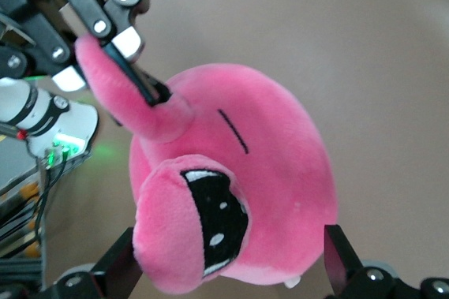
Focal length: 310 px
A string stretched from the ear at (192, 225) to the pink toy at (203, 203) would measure 0.4 in.
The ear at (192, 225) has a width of 2.1 in.
